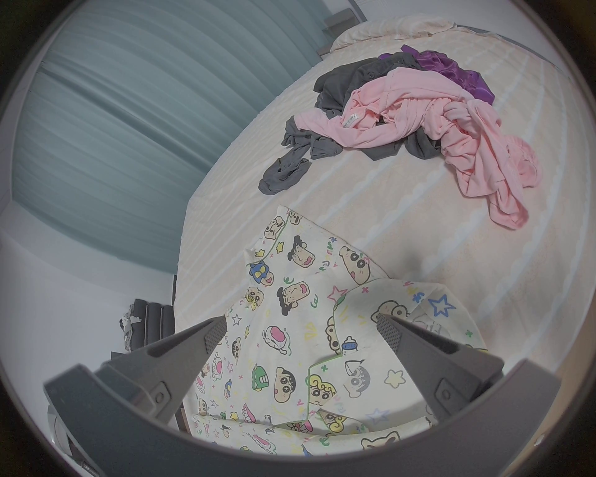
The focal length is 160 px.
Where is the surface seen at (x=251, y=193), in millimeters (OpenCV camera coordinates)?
(-133, -130, 446)

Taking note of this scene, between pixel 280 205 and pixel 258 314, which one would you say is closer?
pixel 258 314

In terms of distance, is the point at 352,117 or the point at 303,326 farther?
the point at 352,117

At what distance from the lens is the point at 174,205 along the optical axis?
1344mm

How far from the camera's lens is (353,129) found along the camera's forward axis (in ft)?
0.791

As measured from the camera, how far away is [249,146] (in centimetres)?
65.3

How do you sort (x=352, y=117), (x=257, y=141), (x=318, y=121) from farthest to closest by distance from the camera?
(x=257, y=141), (x=318, y=121), (x=352, y=117)

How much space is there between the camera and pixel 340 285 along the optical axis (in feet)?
0.637

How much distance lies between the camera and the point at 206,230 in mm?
578

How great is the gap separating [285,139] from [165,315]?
2206mm

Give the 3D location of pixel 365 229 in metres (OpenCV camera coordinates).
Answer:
(0.094, -0.014, 0.212)

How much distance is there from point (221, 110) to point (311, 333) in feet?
4.867

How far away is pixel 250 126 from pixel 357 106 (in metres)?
0.869

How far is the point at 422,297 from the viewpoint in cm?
12.0

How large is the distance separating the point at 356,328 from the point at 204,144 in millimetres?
1522

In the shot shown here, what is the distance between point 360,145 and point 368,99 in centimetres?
8.6

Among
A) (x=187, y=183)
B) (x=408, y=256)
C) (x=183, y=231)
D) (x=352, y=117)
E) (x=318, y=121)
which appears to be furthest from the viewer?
(x=187, y=183)

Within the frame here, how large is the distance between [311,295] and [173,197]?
1.686 m

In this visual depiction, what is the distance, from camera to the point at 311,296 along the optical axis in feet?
0.711

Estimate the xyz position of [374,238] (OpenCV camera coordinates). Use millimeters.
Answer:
(102, 0, 199)

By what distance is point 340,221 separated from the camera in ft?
0.790

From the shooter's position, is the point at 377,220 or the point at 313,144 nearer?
the point at 377,220

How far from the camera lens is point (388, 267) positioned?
0.176 metres
